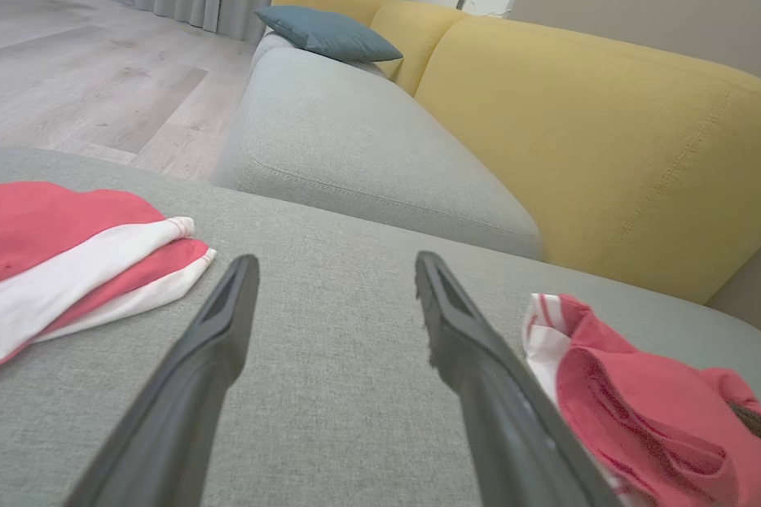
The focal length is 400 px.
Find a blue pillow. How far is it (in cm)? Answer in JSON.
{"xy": [328, 33], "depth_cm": 152.6}
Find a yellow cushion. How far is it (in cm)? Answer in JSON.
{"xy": [650, 150], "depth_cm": 59.1}
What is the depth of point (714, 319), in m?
0.518
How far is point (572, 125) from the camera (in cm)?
74.9
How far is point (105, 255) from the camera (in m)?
0.221
